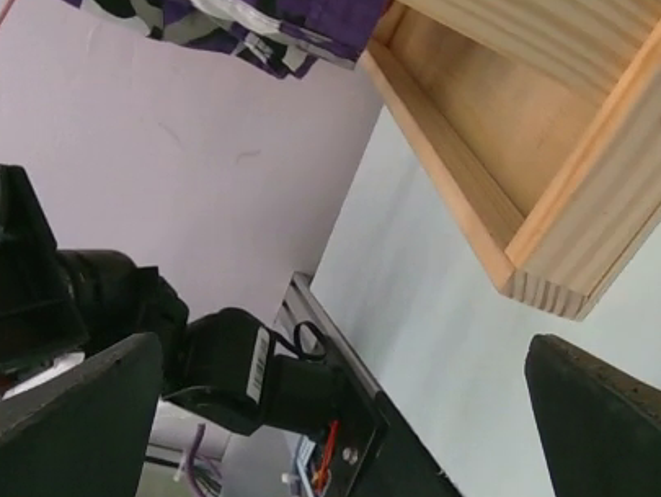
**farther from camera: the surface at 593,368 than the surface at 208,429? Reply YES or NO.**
NO.

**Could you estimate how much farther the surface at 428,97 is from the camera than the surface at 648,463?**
About 52.7 cm.

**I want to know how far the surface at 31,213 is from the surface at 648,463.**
About 31.6 cm.

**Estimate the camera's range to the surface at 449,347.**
About 43.7 cm.

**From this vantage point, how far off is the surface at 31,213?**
About 33.0 cm.

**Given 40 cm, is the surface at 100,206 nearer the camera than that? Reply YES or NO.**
NO.

